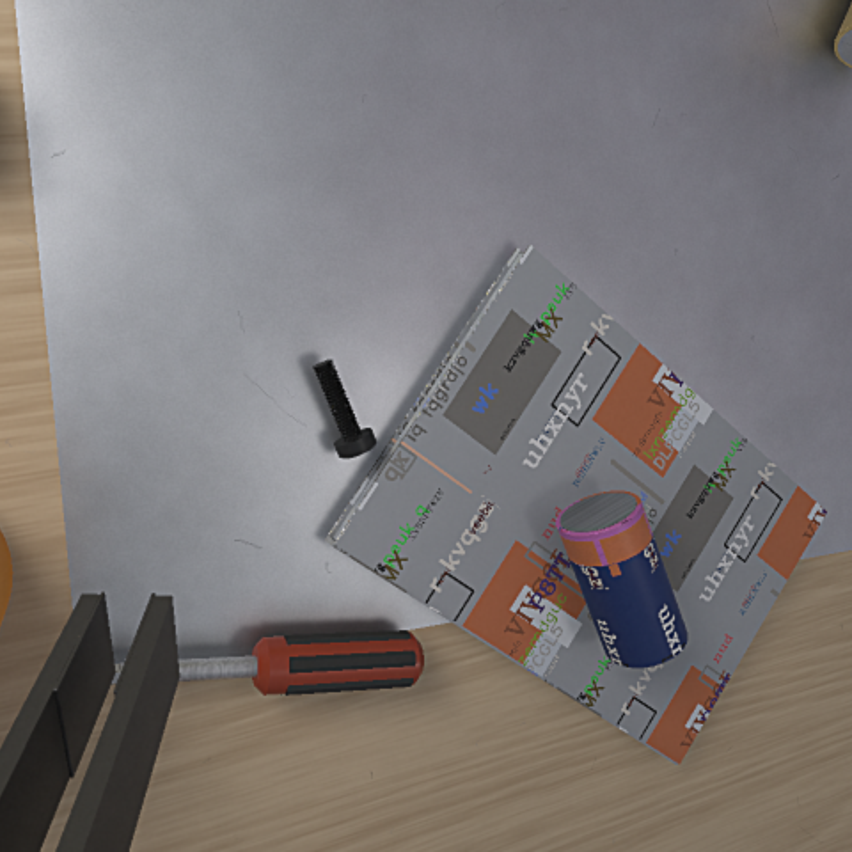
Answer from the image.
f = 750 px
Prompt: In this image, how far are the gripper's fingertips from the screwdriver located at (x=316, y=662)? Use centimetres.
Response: about 14.2 cm

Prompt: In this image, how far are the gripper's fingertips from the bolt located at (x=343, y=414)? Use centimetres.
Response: about 14.6 cm

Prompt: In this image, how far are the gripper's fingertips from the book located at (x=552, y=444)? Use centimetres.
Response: about 20.5 cm

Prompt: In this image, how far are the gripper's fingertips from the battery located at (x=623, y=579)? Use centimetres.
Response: about 20.2 cm

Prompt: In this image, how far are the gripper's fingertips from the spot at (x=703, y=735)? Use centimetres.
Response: about 32.1 cm

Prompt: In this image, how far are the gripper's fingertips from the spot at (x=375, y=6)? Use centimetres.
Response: about 23.5 cm

